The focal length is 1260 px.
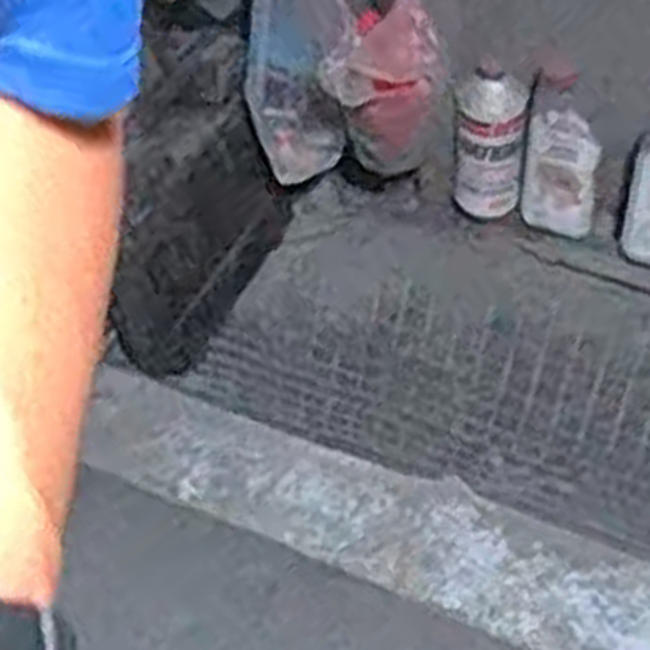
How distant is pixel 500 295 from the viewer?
149.1 cm

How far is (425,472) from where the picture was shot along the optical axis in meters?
1.362

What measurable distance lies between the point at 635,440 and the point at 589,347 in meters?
0.128

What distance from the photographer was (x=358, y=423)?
55.32 inches

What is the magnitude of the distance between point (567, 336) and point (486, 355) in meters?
0.100

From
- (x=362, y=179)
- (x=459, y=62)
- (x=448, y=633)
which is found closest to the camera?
(x=448, y=633)

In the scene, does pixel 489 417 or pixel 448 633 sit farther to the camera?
pixel 489 417

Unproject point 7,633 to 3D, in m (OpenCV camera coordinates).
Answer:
(-0.069, 0.067, 0.285)

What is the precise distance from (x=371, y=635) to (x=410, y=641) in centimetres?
3.9

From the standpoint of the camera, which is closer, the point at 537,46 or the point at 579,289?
the point at 537,46

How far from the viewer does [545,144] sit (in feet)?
4.517

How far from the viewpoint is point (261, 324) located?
4.869 feet

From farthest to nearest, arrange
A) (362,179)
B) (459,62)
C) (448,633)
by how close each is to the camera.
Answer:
(362,179) > (459,62) > (448,633)

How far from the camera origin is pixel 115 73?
32.8 centimetres

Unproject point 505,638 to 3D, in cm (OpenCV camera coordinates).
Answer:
(17.7, 30.6, 123.7)

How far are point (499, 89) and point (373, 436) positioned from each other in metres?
0.407

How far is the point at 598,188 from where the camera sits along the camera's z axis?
4.820 ft

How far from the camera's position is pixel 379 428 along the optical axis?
1400 millimetres

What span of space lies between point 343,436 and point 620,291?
0.372 m

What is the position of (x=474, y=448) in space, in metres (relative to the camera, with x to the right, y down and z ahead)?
(0.165, 0.137, 1.390)

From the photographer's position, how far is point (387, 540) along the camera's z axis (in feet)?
4.290

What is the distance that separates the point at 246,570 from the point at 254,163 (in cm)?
43.8
